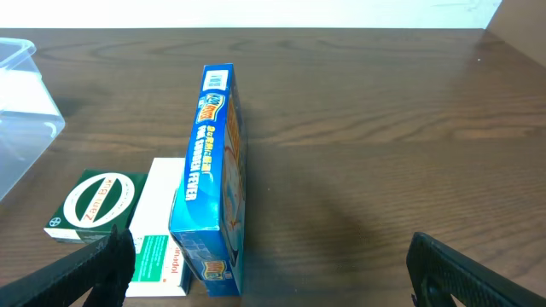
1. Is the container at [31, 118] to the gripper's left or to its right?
Left, that's it.
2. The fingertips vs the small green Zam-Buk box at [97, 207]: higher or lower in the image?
The fingertips are lower in the image.
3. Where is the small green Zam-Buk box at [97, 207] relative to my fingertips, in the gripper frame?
In the end effector's own frame, reaching the small green Zam-Buk box at [97, 207] takes a move of 5.7 inches to the left, 2.6 inches down and 4.6 inches forward.
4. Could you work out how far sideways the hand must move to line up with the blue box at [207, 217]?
1.3 inches to the left to line up with the blue box at [207, 217].
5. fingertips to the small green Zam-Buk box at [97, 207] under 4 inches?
no
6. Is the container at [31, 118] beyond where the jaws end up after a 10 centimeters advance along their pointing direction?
yes
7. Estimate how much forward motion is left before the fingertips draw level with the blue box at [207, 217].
Close to 1.7 inches.
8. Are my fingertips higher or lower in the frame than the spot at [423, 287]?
In the frame, the fingertips appear higher than the spot at [423, 287].
